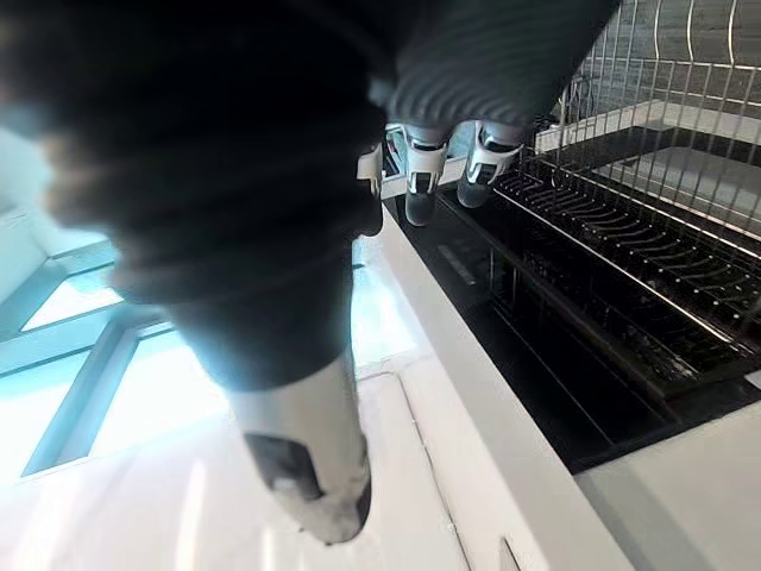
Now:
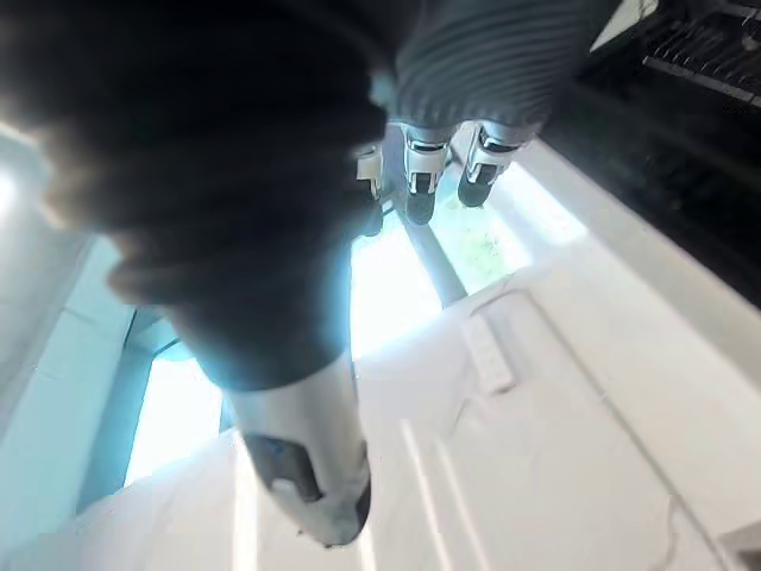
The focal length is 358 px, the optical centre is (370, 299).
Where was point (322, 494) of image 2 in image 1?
on the gripper
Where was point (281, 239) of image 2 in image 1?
on the gripper
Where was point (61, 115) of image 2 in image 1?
on the gripper
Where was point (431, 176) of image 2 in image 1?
on the gripper
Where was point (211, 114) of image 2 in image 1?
on the gripper
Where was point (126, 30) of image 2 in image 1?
on the gripper
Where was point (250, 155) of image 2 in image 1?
on the gripper
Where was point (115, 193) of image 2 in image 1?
on the gripper
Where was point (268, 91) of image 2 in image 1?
on the gripper
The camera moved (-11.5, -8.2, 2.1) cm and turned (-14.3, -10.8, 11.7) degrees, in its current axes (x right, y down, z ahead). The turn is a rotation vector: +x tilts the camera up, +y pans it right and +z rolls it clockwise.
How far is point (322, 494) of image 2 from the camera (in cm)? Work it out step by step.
In image 1: it moves with the camera, so can't triangulate
Depth ≈ 6.6 cm
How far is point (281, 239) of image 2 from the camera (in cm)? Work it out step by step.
In image 1: it moves with the camera, so can't triangulate
Depth ≈ 5.1 cm
